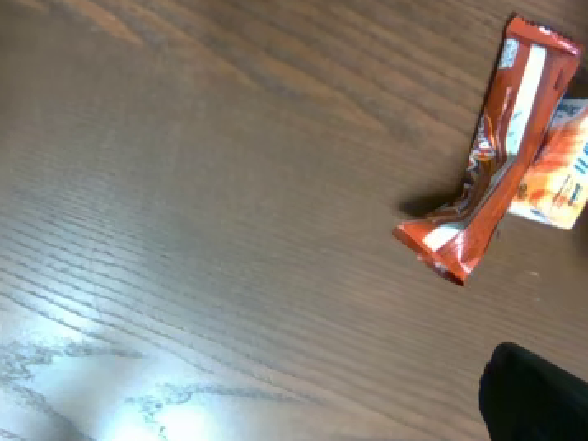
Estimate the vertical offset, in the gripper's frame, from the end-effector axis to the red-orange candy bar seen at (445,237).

down by 9.4 centimeters

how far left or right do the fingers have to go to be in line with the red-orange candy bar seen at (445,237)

right by 13.0 centimeters

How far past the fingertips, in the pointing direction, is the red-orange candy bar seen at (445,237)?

19.7 centimeters

